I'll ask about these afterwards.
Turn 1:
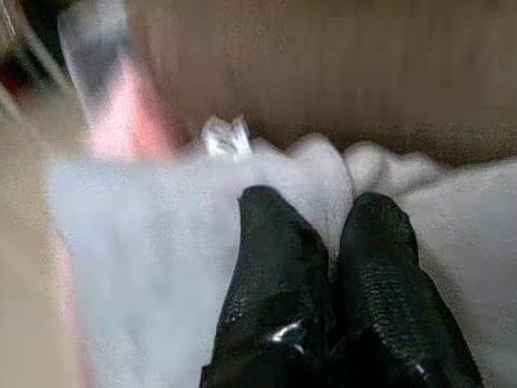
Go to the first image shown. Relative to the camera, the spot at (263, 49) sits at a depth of eight inches.
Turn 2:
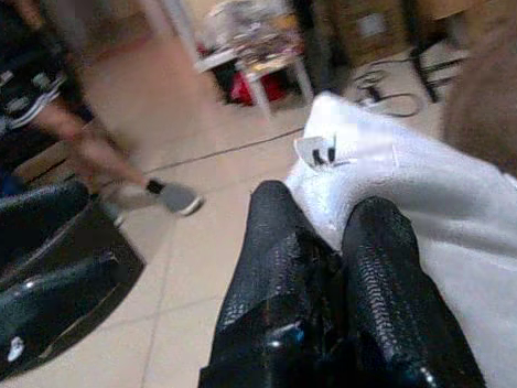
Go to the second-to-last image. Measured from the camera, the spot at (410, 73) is five inches away.
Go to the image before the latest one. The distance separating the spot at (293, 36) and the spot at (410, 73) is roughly two inches.
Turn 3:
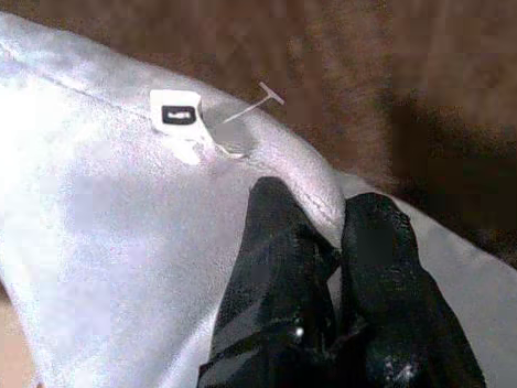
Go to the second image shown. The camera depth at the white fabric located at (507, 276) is four inches.
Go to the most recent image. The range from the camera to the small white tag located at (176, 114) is four inches.
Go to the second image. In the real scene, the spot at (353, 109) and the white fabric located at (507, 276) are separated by three inches, point to point.
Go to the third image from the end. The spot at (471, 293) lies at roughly three inches from the camera.
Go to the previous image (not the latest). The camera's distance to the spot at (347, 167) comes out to four inches.
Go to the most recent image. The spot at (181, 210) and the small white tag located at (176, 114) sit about one inch from each other.
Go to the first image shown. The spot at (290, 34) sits seven inches from the camera.
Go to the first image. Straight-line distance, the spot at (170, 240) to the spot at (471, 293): three inches.
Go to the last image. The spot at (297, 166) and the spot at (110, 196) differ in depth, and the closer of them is the spot at (297, 166).
